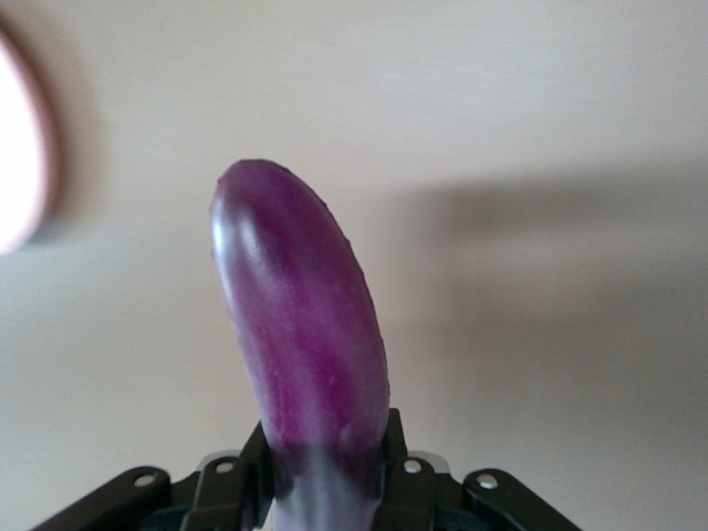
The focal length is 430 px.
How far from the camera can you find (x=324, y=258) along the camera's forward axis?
0.379ft

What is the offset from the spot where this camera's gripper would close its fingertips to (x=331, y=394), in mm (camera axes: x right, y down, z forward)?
(3, -28, -45)

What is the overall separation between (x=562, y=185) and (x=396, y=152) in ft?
0.295

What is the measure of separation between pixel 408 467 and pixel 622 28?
0.692 feet

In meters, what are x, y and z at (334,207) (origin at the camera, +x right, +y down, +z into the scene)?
(-0.014, -0.039, 0.265)

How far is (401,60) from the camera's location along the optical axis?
0.228 meters

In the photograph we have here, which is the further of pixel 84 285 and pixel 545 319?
pixel 84 285

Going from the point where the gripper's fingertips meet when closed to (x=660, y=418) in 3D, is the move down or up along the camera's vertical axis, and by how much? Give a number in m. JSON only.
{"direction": "down", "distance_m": 0.021}

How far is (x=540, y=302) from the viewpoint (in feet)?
0.796

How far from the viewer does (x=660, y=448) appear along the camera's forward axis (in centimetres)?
24.4

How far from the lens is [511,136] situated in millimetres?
222

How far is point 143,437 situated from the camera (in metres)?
0.392

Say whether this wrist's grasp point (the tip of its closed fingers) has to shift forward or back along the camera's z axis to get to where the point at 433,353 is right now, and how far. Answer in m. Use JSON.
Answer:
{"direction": "forward", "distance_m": 0.109}

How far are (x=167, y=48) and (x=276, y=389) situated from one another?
0.813 ft

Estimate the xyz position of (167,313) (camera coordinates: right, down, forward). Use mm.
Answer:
(-150, 34, 337)

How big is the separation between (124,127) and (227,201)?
0.240 m

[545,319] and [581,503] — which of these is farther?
[581,503]

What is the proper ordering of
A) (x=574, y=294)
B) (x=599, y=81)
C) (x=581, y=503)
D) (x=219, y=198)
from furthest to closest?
(x=581, y=503) → (x=574, y=294) → (x=599, y=81) → (x=219, y=198)

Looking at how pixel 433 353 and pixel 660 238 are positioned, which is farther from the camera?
pixel 433 353

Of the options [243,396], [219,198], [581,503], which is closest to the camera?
[219,198]

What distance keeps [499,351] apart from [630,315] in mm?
72

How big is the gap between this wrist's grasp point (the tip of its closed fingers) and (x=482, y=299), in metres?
0.130

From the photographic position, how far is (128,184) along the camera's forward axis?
311 millimetres

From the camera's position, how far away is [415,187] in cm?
24.6

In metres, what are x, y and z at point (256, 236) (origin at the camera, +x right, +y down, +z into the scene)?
(-0.026, -0.009, 0.109)

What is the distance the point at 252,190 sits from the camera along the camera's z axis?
0.366ft

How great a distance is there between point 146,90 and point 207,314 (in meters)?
0.161
